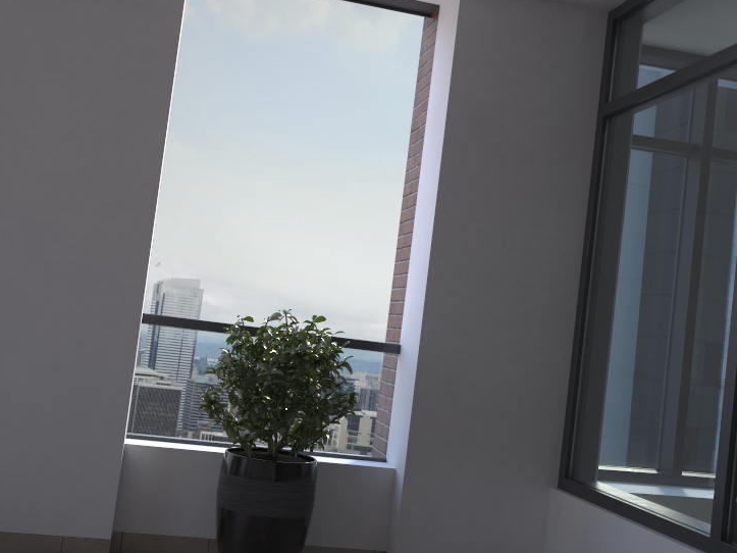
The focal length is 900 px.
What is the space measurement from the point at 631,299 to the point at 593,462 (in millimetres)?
779

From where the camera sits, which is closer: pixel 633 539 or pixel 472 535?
pixel 633 539

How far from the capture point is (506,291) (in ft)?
14.5

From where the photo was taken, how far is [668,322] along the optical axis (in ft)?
12.3

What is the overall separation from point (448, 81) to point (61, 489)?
8.56 ft

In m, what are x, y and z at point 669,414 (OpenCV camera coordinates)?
(1.21, 0.56, 3.65)

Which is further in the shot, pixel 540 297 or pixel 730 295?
pixel 540 297

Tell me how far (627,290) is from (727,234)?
2.39 feet

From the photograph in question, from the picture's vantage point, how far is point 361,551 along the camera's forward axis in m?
4.37

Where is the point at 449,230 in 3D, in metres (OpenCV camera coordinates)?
(0.39, -0.22, 4.38)

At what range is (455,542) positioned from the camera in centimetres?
432

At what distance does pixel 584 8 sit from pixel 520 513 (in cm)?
254

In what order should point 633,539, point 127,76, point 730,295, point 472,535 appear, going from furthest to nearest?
point 472,535, point 127,76, point 633,539, point 730,295

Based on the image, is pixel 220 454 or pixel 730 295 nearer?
pixel 730 295

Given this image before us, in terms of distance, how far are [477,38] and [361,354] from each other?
167cm

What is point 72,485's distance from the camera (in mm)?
3931

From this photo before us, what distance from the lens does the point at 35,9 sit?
156 inches

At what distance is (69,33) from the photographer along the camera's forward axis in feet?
13.1

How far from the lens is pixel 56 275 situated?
3.95 metres

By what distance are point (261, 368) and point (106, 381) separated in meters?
0.70

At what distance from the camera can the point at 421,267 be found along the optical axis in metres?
4.46

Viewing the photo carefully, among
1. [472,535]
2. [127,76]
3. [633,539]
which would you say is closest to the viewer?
[633,539]

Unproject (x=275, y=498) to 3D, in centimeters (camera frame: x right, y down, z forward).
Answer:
(-39, 94, 382)
